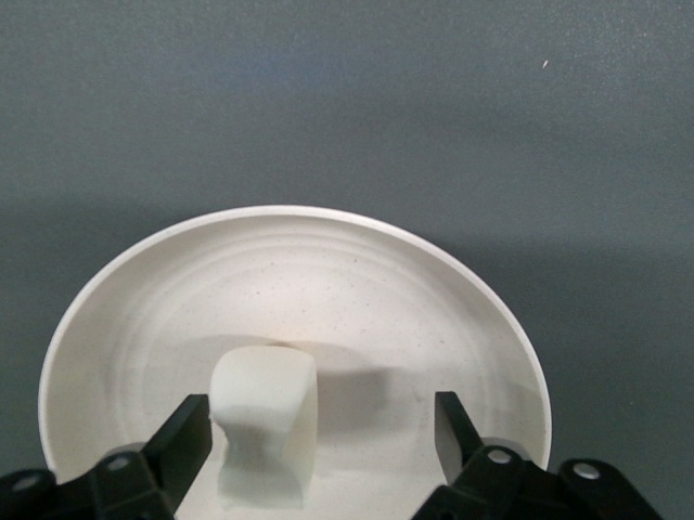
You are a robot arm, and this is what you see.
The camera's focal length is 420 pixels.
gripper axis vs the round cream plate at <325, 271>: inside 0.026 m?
Nope
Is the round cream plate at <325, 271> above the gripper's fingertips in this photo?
Yep
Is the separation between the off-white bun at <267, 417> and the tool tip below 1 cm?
Nope
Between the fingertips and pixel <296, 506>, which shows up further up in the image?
The fingertips
